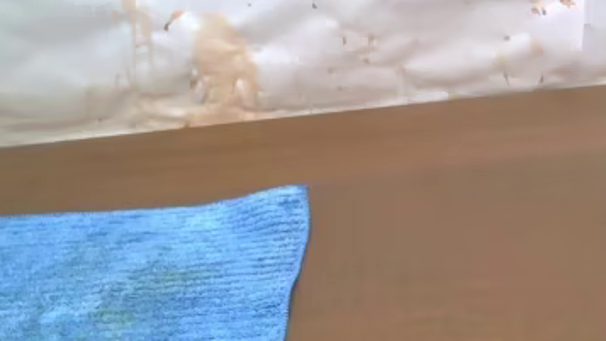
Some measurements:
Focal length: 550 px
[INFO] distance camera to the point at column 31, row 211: 51.6 centimeters.
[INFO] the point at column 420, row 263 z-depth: 36.9 centimeters.
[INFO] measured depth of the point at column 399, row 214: 42.2 centimeters.
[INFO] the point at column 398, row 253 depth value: 38.2 centimeters.
